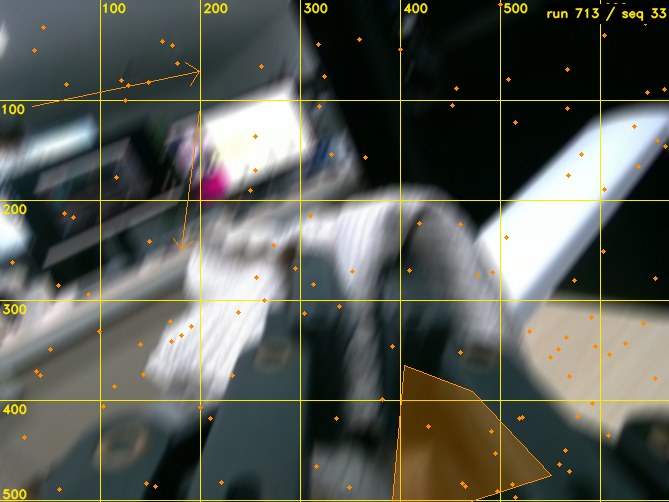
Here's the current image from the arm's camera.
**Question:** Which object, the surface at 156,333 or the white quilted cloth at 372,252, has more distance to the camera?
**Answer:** the surface at 156,333

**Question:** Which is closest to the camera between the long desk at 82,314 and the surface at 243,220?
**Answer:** the long desk at 82,314

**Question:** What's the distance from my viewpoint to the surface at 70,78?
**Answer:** 4.81 meters

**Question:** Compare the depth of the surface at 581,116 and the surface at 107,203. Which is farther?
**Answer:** the surface at 107,203

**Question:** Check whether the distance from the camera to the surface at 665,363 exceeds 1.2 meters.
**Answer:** no

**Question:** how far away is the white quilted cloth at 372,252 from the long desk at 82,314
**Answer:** 1.57 meters

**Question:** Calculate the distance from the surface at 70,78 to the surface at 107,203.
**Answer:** 3.97 meters

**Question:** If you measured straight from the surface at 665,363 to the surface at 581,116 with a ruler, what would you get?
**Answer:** 0.89 meters

